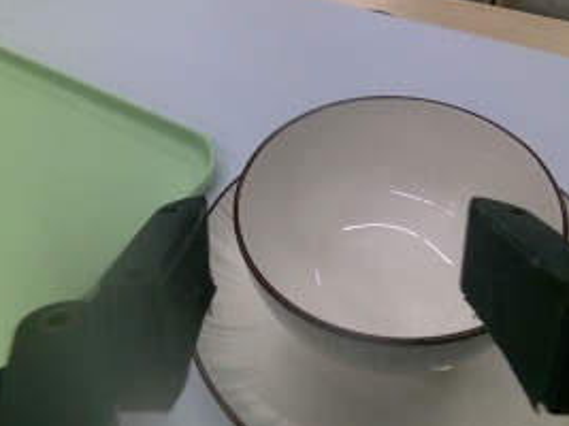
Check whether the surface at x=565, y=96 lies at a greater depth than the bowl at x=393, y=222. yes
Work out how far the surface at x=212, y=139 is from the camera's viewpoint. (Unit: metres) 0.306 metres
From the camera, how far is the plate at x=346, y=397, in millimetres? 183 millimetres
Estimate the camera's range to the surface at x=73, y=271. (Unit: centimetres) 23.9 centimetres
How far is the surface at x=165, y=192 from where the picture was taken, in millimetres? 271 millimetres
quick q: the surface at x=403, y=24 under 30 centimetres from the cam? no
